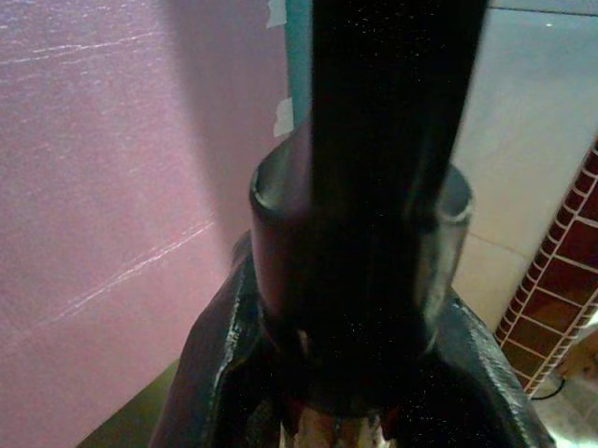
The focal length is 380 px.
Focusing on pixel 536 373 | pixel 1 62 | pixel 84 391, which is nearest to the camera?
pixel 1 62

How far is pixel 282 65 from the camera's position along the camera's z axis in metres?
0.37

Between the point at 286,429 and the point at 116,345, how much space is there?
0.31 meters

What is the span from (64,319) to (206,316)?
0.901ft

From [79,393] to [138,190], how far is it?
177mm

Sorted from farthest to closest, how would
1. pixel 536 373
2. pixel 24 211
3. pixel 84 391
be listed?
pixel 536 373, pixel 84 391, pixel 24 211

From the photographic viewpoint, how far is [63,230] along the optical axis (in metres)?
0.26

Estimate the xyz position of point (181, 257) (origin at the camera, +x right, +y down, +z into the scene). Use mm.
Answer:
(-111, 31, 348)

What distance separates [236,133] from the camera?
1.147ft

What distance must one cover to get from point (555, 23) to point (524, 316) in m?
0.30

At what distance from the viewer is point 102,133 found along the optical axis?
253 mm

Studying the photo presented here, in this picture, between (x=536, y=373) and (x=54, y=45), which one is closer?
(x=54, y=45)

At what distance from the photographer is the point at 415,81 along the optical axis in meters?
0.04

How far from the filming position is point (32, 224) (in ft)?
0.79

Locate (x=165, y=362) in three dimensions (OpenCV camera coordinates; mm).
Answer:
(-137, 139, 378)

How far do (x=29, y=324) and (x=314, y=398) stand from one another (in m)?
0.28

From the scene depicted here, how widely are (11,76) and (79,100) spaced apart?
0.04m

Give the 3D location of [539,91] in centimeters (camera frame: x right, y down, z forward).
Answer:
(20.7, -11.6, 33.1)

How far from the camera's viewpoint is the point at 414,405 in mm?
61

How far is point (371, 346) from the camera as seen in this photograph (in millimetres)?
56

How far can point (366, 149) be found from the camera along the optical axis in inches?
1.88

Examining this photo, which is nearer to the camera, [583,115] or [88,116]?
[88,116]

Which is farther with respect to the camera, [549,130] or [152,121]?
[549,130]
